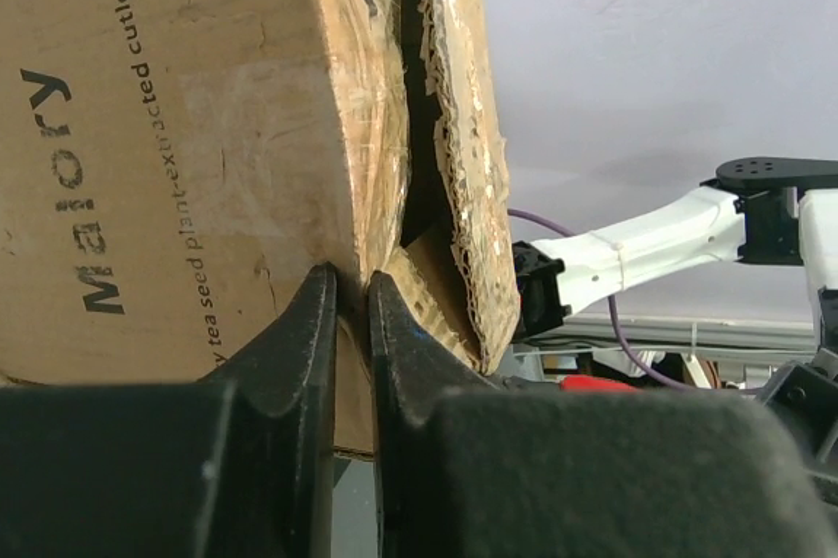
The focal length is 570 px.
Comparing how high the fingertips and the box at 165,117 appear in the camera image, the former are lower.
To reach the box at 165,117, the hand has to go left.
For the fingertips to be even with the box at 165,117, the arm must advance 29 millimetres.
